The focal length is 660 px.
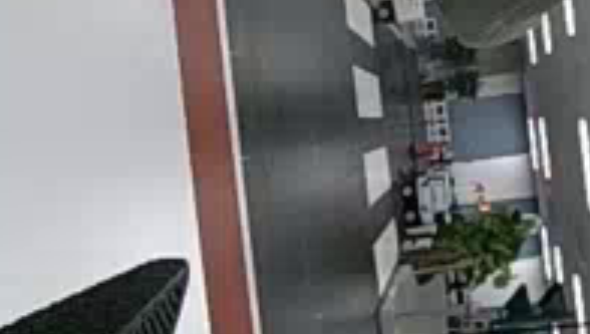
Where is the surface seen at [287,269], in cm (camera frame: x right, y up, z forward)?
(-2.2, -58.6, 395.9)

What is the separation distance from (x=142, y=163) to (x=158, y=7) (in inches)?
6.46

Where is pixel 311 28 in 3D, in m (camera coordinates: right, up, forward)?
(0.137, 1.083, 5.135)

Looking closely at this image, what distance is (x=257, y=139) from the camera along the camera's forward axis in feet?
12.010

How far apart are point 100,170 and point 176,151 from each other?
0.132m

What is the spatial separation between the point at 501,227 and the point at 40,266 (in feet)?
30.392

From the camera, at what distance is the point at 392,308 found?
22.966 feet

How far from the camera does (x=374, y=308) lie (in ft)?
21.099

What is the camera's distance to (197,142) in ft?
9.755

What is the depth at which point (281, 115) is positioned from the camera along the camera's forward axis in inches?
162.25

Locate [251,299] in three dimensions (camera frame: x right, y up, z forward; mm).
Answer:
(-186, -628, 3327)

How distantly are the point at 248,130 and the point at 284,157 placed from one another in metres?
0.591

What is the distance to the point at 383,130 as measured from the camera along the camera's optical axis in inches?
332.41

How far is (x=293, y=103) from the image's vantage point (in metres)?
4.400

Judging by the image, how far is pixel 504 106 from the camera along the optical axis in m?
10.322

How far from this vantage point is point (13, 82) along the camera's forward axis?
469mm
